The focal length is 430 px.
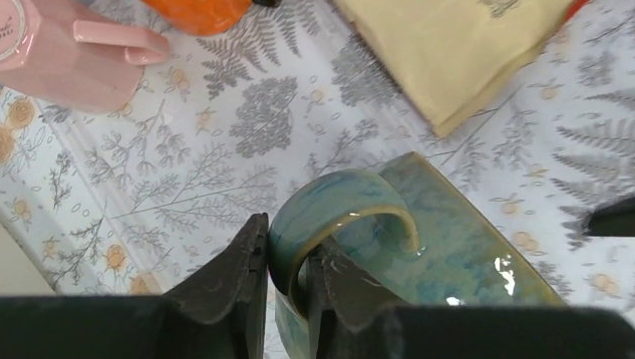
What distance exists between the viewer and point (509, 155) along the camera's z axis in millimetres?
327

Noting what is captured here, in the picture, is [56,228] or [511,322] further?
[56,228]

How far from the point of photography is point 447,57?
31.5 centimetres

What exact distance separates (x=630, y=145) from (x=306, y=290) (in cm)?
30.2

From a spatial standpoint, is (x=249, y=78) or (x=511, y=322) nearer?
(x=511, y=322)

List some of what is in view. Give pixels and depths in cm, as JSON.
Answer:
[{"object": "pink mug", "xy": [46, 40], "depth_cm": 26.5}, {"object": "yellow chips bag", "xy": [478, 5], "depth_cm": 31.1}]

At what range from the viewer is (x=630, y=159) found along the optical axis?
0.316m

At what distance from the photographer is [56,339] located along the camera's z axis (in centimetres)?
3.1

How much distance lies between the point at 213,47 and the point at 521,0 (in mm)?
239

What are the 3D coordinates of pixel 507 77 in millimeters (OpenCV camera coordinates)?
(139, -75, 323)

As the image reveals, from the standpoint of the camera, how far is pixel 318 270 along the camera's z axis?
0.318 ft

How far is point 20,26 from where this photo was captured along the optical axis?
10.14 inches

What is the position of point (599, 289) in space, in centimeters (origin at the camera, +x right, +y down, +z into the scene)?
(20.1, 7.8, 31.9)

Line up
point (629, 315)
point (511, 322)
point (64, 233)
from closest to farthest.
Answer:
point (511, 322), point (629, 315), point (64, 233)

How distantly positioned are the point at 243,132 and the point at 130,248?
0.468 feet

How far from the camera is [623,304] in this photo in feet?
1.041

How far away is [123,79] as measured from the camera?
34.4 centimetres

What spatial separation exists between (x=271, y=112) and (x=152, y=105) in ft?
0.349
